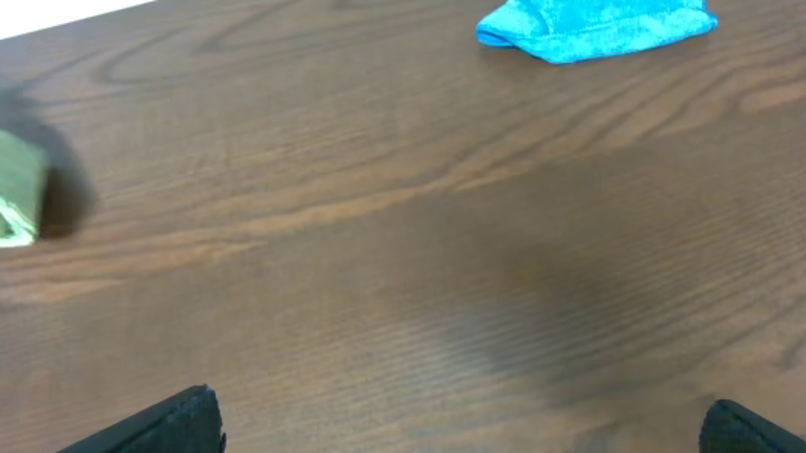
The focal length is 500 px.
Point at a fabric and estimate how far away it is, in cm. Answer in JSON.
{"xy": [571, 19], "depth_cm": 41.2}
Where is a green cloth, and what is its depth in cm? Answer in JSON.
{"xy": [23, 170], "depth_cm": 38.7}
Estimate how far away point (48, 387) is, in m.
0.320
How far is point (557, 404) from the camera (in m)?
0.282
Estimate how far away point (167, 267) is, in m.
0.357
